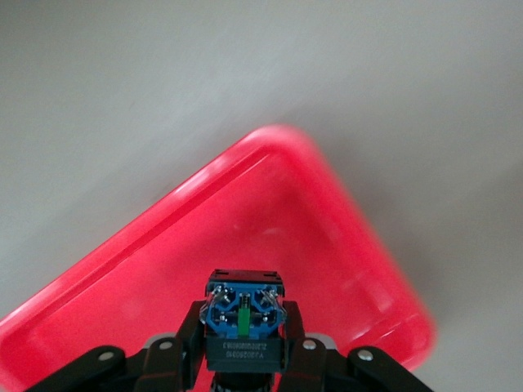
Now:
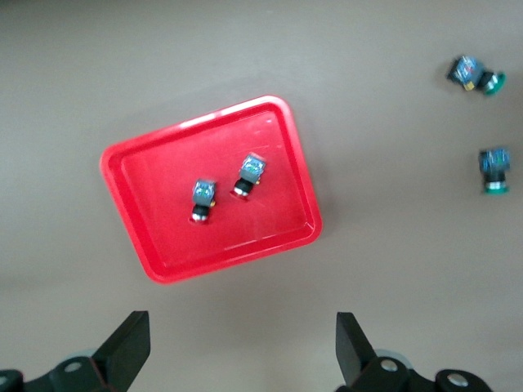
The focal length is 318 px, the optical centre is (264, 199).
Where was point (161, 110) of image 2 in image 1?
[70, 224]
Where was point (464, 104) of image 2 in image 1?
out of view
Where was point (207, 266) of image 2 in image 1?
out of view
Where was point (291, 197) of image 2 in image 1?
[358, 287]
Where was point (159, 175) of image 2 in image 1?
[114, 331]
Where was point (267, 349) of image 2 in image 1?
out of view
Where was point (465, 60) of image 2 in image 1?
out of view
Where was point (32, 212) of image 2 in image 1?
out of view
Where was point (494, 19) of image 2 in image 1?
out of view
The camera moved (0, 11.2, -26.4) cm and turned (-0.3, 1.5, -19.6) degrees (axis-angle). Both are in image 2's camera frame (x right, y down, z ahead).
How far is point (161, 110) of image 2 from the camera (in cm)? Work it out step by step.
Same point in image 1: (70, 224)
Lens distortion: small
Without the rotation = (70, 224) rotated by (0.3, -1.5, 19.6) degrees = (62, 154)
Parallax in x = 62 - 161 = -99 px
Pixels from centre = 62 - 264 = -202 px
Depth = (focal length * move right - pixels from centre * move ahead) / parallax = (318 * 0 - (-202) * (-26.4)) / (-99) = (0 - 5332.8) / (-99) = -5332.8 / (-99) = 53.9 cm
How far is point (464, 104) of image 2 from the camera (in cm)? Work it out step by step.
Same point in image 1: out of view, so can't triangulate
Depth ~ 53.4 cm
